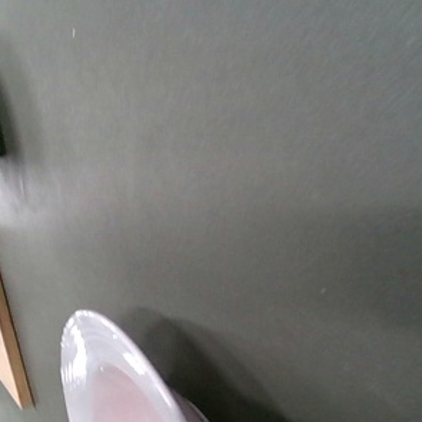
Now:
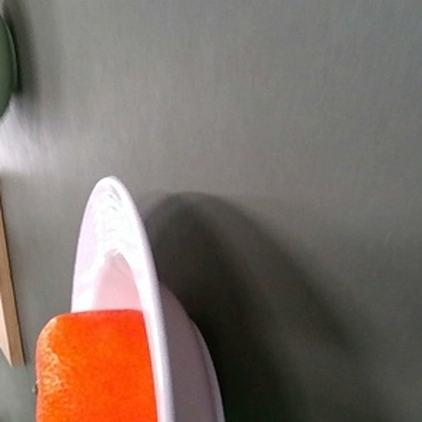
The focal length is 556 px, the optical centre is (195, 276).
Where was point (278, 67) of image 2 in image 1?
[224, 148]
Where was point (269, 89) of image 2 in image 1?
[220, 165]
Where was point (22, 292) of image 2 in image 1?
[23, 337]
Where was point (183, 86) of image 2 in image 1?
[150, 158]
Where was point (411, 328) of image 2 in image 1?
[350, 353]
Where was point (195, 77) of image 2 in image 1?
[159, 152]
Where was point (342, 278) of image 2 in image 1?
[295, 316]
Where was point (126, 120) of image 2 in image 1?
[105, 185]
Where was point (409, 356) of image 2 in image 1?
[352, 376]
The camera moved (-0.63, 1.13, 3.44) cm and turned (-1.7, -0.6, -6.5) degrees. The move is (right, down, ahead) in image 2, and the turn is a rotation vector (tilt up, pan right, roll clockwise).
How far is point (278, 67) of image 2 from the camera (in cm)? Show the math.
Match in image 1: (224, 148)
Lens distortion: small
Corrected for the turn = (224, 148) rotated by (1.7, 0.6, 6.5) degrees = (245, 135)
Shift in y = 135 - 67 = 68 px
Pixels from centre = 135 - 276 = -141 px
Depth = (focal length × move down - pixels from centre × move ahead) / shift = (556 × 1.13 - (-141) × 3.44) / 68 = (628.28 - (-485.04)) / 68 = 1113.32 / 68 = 16.4 cm
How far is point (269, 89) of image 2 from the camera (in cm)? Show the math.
Match in image 1: (220, 165)
Lens distortion: small
Corrected for the turn = (220, 165) rotated by (1.7, 0.6, 6.5) degrees = (239, 152)
Shift in y = 152 - 89 = 63 px
Pixels from centre = 152 - 276 = -124 px
Depth = (focal length × move down - pixels from centre × move ahead) / shift = (556 × 1.13 - (-124) × 3.44) / 63 = (628.28 - (-426.56)) / 63 = 1054.84 / 63 = 16.7 cm
